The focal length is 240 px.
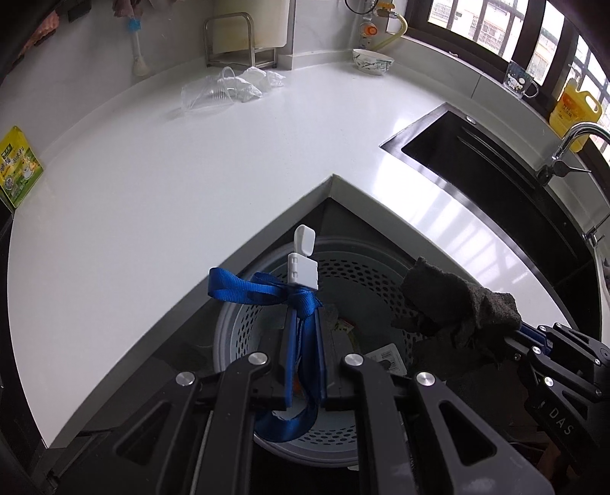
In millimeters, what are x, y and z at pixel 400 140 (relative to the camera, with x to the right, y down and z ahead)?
(141, -171, 296)

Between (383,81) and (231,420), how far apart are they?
0.67 metres

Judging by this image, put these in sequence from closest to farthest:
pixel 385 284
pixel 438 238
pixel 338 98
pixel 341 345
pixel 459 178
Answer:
1. pixel 341 345
2. pixel 438 238
3. pixel 385 284
4. pixel 338 98
5. pixel 459 178

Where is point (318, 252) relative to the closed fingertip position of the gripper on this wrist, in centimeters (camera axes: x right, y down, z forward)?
(1.6, -3.9, 15.1)

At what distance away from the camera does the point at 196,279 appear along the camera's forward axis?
0.17 m

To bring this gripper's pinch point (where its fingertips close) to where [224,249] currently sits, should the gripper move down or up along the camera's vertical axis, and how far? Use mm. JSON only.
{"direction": "up", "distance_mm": 39}

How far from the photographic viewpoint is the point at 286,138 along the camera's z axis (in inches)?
10.61

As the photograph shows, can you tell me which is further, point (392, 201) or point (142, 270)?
point (392, 201)

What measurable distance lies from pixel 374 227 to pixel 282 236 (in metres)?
0.10

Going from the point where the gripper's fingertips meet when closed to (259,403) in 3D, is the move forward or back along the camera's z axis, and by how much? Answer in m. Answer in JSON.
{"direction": "back", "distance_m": 0.064}

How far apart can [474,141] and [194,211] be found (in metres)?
0.64

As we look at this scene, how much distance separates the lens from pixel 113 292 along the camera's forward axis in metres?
0.16

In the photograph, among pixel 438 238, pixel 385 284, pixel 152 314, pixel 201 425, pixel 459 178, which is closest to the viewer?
pixel 201 425

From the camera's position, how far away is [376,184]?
9.43 inches

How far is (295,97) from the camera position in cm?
34.2

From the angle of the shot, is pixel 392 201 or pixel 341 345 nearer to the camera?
pixel 341 345

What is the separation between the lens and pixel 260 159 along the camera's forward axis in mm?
246

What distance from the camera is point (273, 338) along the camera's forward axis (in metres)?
0.09

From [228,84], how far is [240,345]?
0.42 meters

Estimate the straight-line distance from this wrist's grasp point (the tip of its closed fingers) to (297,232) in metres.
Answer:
0.05

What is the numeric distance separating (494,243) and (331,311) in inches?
12.22

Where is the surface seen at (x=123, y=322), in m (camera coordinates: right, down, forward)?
(-0.151, 0.056, 0.146)

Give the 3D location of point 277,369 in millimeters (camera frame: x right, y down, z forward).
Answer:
(-10, 41, 77)

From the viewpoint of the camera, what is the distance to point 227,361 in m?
0.21

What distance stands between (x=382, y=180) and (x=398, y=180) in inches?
0.82

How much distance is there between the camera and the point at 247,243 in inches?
7.70

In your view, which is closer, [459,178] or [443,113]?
[443,113]
